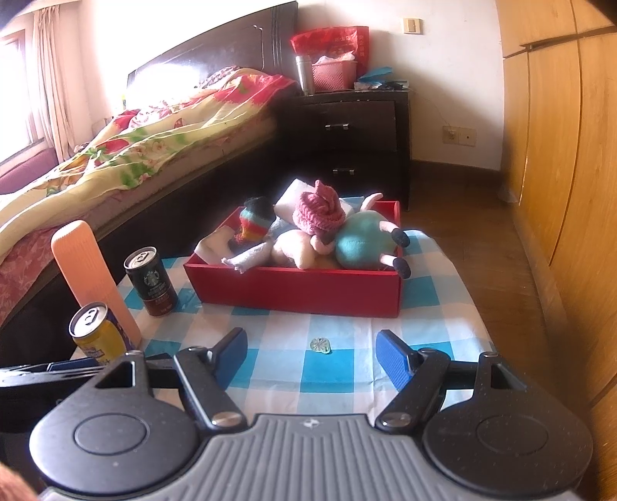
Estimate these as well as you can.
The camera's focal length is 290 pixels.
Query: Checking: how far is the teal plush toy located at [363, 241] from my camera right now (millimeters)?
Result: 293 mm
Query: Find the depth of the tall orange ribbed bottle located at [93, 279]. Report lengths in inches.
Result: 9.9 in
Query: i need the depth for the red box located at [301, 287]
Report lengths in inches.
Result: 12.6 in
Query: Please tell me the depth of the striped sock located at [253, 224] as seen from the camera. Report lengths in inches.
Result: 13.9 in
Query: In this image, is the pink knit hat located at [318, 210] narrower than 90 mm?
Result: yes
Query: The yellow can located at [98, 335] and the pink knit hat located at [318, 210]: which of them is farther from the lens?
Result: the pink knit hat
